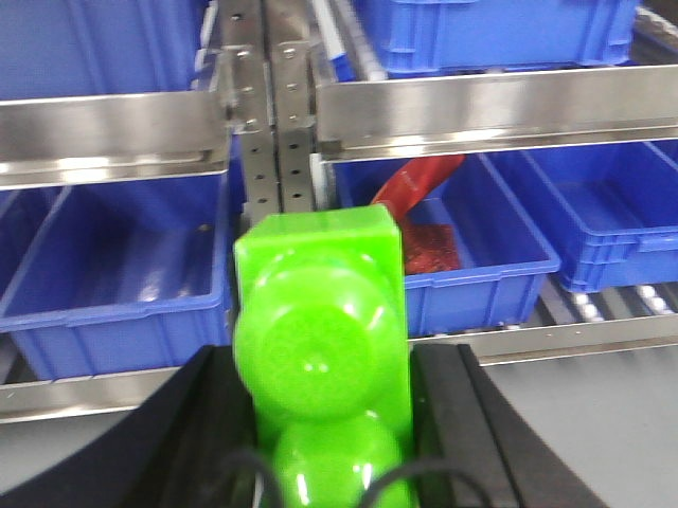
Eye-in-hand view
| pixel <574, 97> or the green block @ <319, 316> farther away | Pixel <574, 97>. |
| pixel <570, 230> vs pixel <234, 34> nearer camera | Pixel <234, 34>. |
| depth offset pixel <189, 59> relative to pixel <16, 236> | -532 mm. |
